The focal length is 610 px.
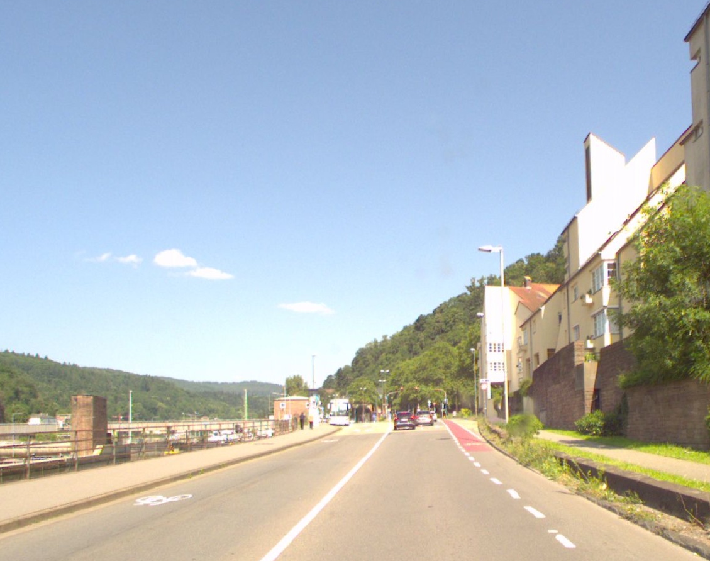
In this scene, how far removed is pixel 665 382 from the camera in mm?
17357

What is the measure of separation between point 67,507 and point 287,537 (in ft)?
17.2

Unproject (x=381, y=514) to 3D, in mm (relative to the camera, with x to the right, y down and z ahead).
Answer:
(398, 3504, 8796)

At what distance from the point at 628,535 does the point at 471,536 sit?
1973 mm

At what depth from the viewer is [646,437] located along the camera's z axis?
18943 mm

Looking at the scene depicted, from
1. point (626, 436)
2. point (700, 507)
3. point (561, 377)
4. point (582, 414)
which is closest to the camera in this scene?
point (700, 507)

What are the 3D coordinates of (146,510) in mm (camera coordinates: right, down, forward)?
(-3635, 3959, 10393)

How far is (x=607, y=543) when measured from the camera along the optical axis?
6.45 metres

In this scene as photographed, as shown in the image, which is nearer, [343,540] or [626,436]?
[343,540]

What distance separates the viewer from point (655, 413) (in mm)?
18278

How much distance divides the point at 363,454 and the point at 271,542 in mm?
15823

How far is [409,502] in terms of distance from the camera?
9.76m

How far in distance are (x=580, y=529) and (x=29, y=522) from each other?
27.0ft

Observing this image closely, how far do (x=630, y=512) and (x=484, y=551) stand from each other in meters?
3.12

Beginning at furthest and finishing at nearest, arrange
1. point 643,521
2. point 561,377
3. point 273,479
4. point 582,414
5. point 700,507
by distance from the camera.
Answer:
1. point 561,377
2. point 582,414
3. point 273,479
4. point 643,521
5. point 700,507

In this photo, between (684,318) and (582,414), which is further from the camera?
(582,414)

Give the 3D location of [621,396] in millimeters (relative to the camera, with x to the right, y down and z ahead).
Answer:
(10832, 4592, 23613)

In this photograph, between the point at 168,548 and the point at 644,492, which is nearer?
the point at 168,548

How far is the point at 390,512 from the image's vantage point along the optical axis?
8.94 metres

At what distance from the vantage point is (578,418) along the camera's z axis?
27.2 metres

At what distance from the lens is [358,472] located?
15.4m

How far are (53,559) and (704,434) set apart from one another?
15.2m

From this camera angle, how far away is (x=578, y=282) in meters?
40.0
